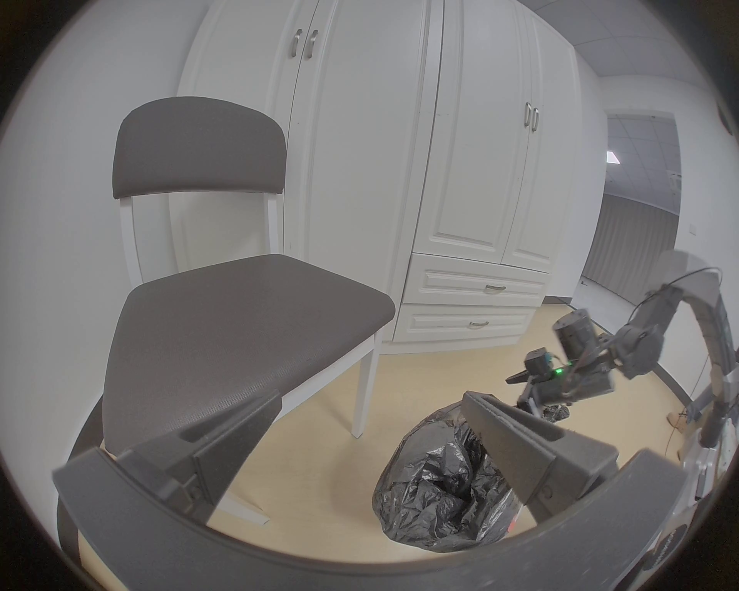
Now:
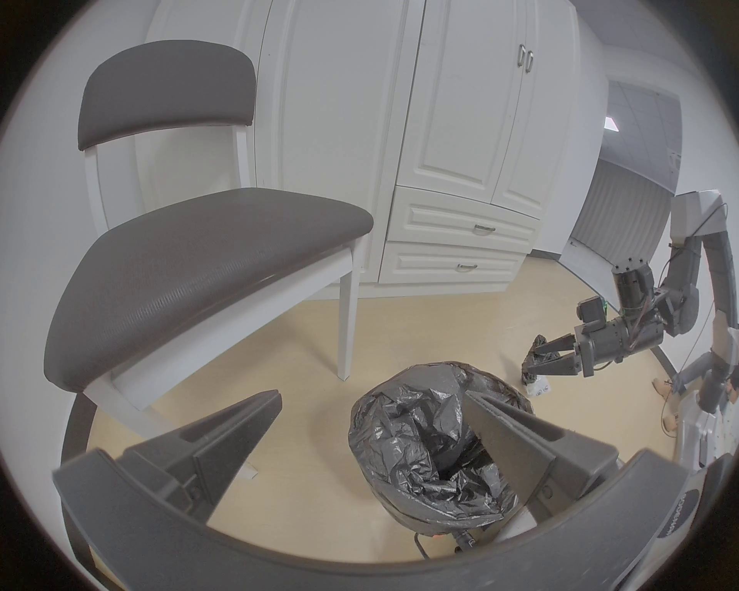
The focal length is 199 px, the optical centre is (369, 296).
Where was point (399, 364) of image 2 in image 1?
[412, 422]
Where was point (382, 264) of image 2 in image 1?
[397, 324]
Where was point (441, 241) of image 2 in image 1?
[454, 302]
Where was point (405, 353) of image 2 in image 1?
[417, 411]
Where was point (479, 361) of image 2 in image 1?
hidden
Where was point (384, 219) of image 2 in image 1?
[400, 285]
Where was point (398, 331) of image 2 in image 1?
[411, 389]
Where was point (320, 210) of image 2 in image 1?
[348, 300]
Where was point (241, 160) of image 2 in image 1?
[272, 227]
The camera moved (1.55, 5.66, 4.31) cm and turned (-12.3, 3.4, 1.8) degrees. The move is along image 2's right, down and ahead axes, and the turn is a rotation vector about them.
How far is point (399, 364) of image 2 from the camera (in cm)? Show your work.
In image 1: (412, 422)
Lens distortion: too large to triangulate
Depth ≈ 58.6 cm
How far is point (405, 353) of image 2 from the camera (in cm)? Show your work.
In image 1: (417, 411)
Lens distortion: too large to triangulate
Depth ≈ 62.2 cm
